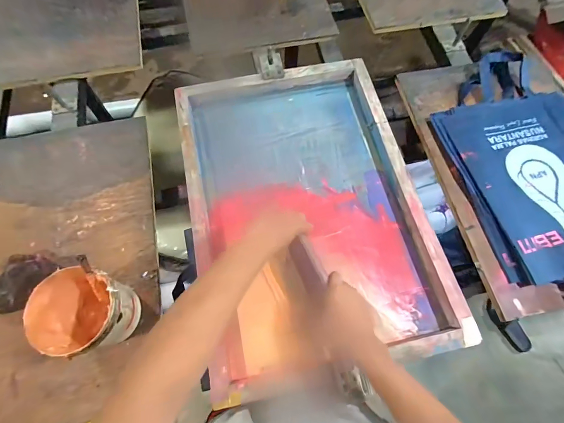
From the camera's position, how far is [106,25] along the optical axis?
0.861 metres

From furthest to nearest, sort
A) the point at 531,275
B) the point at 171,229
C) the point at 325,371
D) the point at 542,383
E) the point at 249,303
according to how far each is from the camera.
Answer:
the point at 542,383 → the point at 171,229 → the point at 531,275 → the point at 249,303 → the point at 325,371

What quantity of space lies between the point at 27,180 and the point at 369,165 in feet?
2.497

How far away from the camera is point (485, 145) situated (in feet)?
2.353

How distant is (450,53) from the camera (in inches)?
33.01

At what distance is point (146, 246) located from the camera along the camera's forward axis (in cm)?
61.3

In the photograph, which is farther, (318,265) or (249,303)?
(249,303)

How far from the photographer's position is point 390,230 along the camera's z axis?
61.6cm

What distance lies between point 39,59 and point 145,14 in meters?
1.417

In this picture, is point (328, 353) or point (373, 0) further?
point (373, 0)

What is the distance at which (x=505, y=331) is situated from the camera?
1.359 meters

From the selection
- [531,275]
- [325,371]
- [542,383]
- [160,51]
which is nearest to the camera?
[325,371]

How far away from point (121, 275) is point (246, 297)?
251 mm

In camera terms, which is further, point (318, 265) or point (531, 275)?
point (531, 275)

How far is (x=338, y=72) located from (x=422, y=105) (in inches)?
8.48

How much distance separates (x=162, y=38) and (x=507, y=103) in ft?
6.866

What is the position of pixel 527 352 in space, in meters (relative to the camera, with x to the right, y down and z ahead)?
(1.092, 0.628, 1.376)

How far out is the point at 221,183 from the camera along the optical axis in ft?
2.233

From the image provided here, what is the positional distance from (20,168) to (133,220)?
0.309m

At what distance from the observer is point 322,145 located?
0.703 meters

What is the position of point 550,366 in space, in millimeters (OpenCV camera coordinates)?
(1193, 692, 1374)

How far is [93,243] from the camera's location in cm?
61.7

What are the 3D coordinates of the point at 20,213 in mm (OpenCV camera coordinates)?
(-557, 4, 653)
